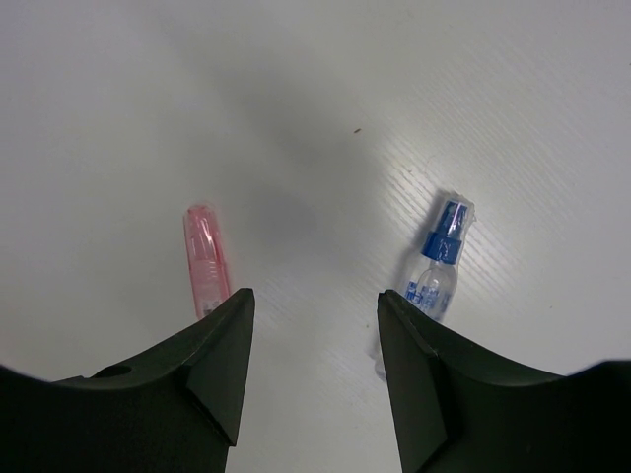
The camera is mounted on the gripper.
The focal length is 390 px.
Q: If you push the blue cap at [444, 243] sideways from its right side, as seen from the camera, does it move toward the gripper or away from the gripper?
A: Toward the gripper
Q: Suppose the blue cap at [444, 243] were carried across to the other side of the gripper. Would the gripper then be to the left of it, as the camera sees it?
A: No
